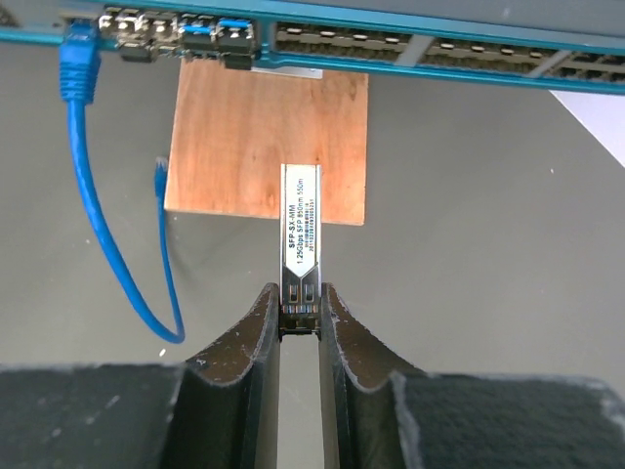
Depth estimate for the surface at 275,57, please. Round it. Say it as you would aloud. eighteen centimetres
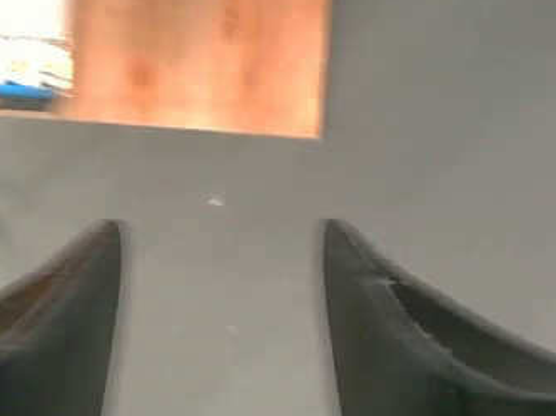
Depth estimate for the surface at 476,81, please. Round it. Say it as you would aloud. forty-one centimetres
